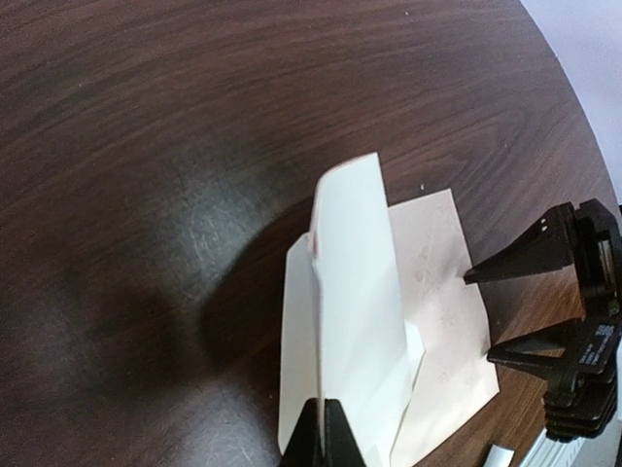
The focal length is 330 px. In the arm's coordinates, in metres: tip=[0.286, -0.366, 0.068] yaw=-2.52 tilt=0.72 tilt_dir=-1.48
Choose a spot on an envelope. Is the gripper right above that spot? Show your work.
Envelope: at (376, 292)
Spot straight below the gripper: (271, 374)
Offset right in the image ≈ 0.037 m
Offset up in the image ≈ 0.040 m
Image right, in the arm's axes = (cos(yaw), sin(yaw)) = (cos(-2.52), sin(-2.52)) = (-0.813, -0.582)
Image up, in the arm's axes = (-sin(yaw), cos(yaw)) = (0.582, -0.813)
Move = offset right × image right + offset up × image up = 0.037 × (-0.813, -0.582) + 0.040 × (0.582, -0.813) = (-0.007, -0.054) m
Target = tip + move = (0.286, -0.366) + (-0.007, -0.054) = (0.279, -0.420) m
Length of the move = √((-0.007)² + (-0.054)²) = 0.054 m
Lined up (within 0.02 m)? 0.054 ≥ 0.02, so no
